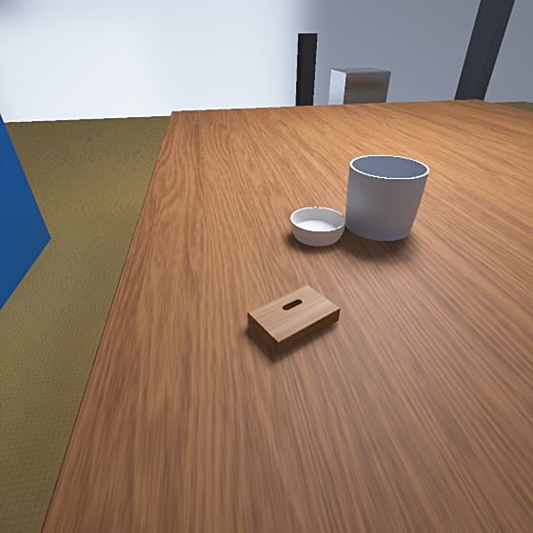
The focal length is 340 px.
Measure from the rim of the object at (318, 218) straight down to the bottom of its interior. 1.7 cm
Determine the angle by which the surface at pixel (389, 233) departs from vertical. 5°
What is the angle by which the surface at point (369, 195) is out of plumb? 1°
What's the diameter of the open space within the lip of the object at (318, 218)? 6.3 cm
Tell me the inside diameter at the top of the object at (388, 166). 8.5 cm
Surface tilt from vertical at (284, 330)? 90°
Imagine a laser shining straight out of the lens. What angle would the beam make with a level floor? 34°
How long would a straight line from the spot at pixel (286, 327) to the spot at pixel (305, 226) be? 19.6 cm
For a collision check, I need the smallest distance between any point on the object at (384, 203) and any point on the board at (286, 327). 13.8 cm
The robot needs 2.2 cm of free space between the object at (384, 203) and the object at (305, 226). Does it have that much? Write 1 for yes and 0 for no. 0
